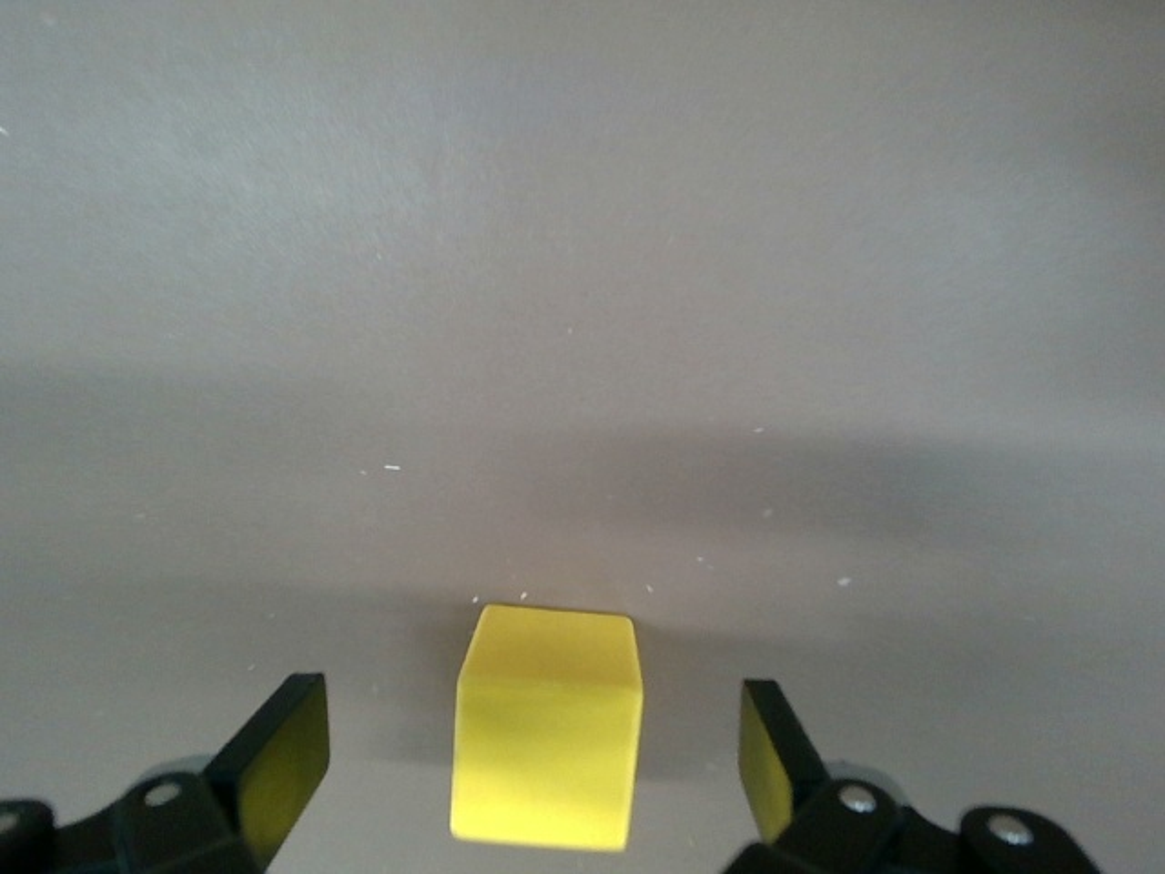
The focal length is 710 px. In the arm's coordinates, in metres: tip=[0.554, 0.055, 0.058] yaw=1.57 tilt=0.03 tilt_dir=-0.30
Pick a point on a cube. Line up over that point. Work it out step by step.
Cube: pixel (548, 751)
Spot straight below the gripper: (553, 594)
Error right in the image ≈ 0.000 m
Error up in the image ≈ -0.026 m
Image right, in the arm's axes = (cos(yaw), sin(yaw)) = (cos(1.57), sin(1.57)) = (0.001, 1.000)
Image up, in the arm's axes = (-sin(yaw), cos(yaw)) = (-1.000, 0.001)
Move = error right × image right + error up × image up = 0.000 × (0.001, 1.000) + (-0.026) × (-1.000, 0.001) = (0.026, 0.000) m
Goal = tip + move = (0.554, 0.055) + (0.026, 0.000) = (0.580, 0.055) m
Length of the move = √(0.026² + 0.000²) = 0.026 m
Lined up already (within 0.02 m)? 0.026 ≥ 0.02, so no
